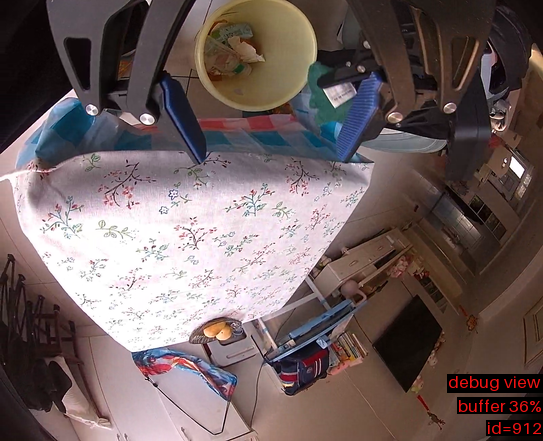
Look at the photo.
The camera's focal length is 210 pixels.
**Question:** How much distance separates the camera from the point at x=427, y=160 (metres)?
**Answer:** 1.86 metres

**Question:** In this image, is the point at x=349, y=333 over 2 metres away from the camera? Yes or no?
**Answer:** no

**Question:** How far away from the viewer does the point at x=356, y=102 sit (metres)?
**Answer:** 0.08 metres

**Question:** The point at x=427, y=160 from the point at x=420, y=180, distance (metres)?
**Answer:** 0.32 metres

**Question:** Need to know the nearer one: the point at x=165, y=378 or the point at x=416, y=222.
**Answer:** the point at x=165, y=378

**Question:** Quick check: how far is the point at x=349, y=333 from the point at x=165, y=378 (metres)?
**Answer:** 1.40 metres

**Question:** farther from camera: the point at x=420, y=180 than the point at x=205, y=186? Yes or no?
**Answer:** yes

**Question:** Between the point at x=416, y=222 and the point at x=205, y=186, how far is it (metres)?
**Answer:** 4.60 metres

